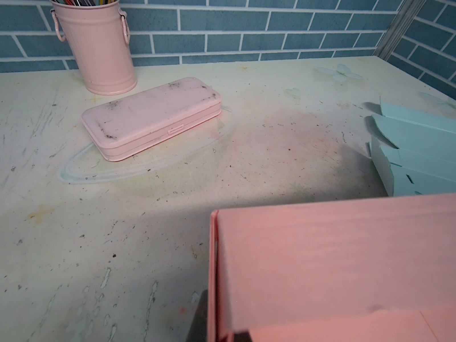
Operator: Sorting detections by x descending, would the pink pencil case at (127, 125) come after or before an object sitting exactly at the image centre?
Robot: after
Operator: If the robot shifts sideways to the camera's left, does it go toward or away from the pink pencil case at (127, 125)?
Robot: toward
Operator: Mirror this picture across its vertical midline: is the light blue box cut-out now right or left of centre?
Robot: left
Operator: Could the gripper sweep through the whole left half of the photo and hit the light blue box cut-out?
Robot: no
